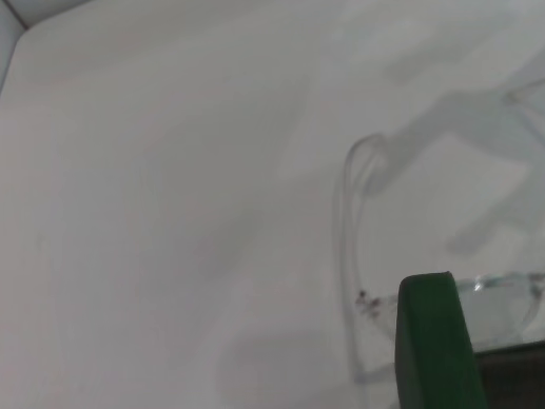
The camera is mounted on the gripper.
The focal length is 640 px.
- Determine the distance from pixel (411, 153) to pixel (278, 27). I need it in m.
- About 0.176 m.
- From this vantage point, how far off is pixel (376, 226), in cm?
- About 33.2 cm.
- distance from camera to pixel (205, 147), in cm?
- About 42.2 cm.
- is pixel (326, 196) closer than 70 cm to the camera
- Yes.
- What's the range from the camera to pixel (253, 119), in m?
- About 0.421 m.
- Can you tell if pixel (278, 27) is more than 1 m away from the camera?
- No.
